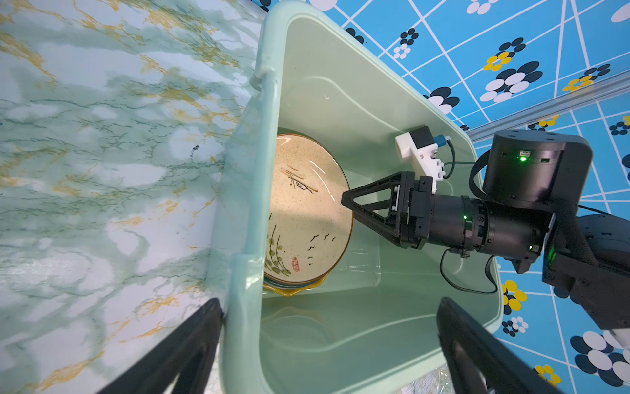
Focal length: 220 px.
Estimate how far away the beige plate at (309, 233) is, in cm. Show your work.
Physical size ~ 17.4 cm
Edge pixels: (304, 282), (318, 144)
Size in the image = sqrt((318 - 304)**2 + (282 - 144)**2) = 139 px
Distance = focal length * physical size / size in the image = 220 * 17.4 / 139 = 27.5 cm
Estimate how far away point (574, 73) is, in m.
0.551
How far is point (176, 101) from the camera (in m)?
0.271
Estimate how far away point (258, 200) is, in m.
0.111
